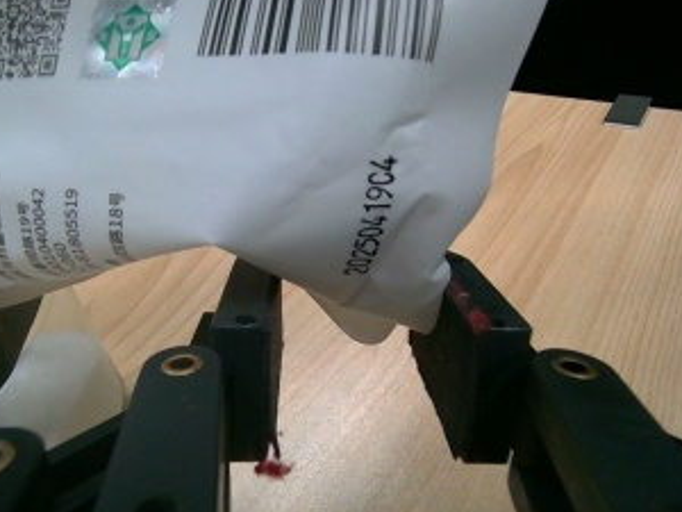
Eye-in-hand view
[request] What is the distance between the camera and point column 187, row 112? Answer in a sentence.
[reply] I'd say 2.2 inches.
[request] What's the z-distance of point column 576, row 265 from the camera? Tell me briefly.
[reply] 9.1 inches from the camera.
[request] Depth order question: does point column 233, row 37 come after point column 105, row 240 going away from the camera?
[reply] No
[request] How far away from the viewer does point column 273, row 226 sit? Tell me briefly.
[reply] Close to 2.3 inches.
